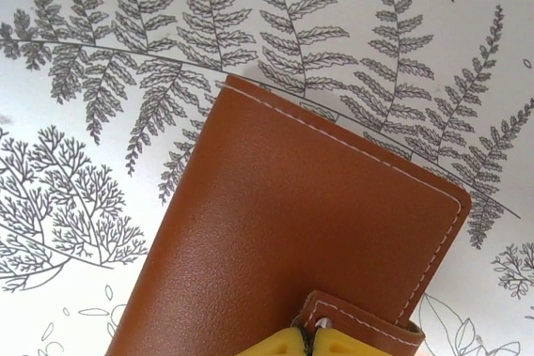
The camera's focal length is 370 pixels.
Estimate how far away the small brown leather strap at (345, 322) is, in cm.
10.3
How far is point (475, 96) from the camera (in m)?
0.109
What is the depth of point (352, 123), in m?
0.109
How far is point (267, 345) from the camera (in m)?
0.081
